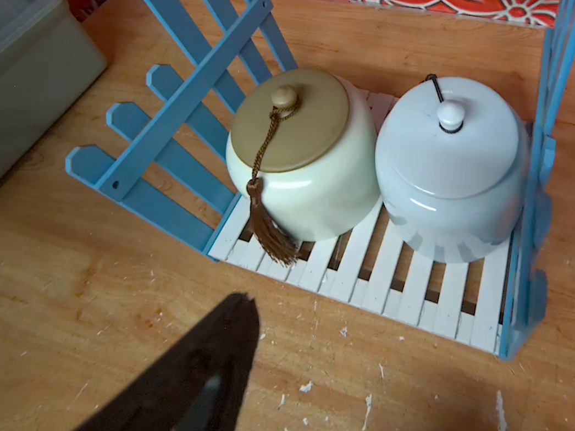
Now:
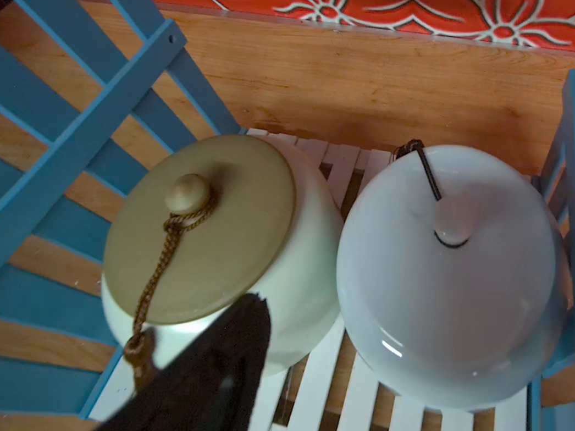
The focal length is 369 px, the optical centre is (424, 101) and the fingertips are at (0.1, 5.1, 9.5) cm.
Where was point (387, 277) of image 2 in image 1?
[407, 150]
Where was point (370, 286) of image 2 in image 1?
[396, 154]
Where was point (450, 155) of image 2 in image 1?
[454, 82]
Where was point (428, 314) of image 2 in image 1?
[433, 169]
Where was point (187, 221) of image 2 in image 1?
[283, 114]
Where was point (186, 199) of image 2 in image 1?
[283, 97]
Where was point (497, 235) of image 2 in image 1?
[479, 125]
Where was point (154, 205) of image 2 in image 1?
[260, 106]
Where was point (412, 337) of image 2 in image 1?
[422, 182]
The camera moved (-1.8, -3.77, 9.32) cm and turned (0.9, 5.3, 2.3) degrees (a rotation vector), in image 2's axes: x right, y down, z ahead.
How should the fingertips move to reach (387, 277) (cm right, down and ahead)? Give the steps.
Same point in image 1: (407, 150)
Lens distortion: small
Without the rotation = (407, 150) rotated by (-0.9, -5.3, -2.3) degrees = (375, 158)
Parallax in y = 158 - 277 = -119 px
Pixels from centre = 158 - 101 = 57 px
Depth = (focal length · move down - pixels from centre · move ahead) / parallax = (369 · (-3.77) - 57 · 9.32) / (-119) = (-1391.13 - 531.24) / (-119) = -1922.37 / (-119) = 16.2 cm
Right of the camera ≈ -1.6 cm
Down from the camera ≈ 7.1 cm
From the fingertips = (right, down, depth) - fingertips = (-1.6, 7.1, 16.2) - (0.1, 5.1, 9.5) = (-1.7, 2.0, 6.7) cm
Between the fingers? no
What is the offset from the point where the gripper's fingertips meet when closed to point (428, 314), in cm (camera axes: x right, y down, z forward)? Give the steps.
Same point in image 1: (433, 169)
Lens distortion: small
Without the rotation = (433, 169) rotated by (-0.9, -5.3, -2.3) degrees = (402, 175)
Parallax in y = 175 - 314 = -139 px
Pixels from centre = 175 - 101 = 74 px
Depth = (focal length · move down - pixels from centre · move ahead) / parallax = (369 · (-3.77) - 74 · 9.32) / (-139) = (-1391.13 - 689.68) / (-139) = -2080.81 / (-139) = 15.0 cm
Right of the camera ≈ 0.2 cm
Down from the camera ≈ 8.1 cm
From the fingertips = (right, down, depth) - fingertips = (0.2, 8.1, 15.0) - (0.1, 5.1, 9.5) = (0.1, 3.0, 5.5) cm
Between the fingers? no
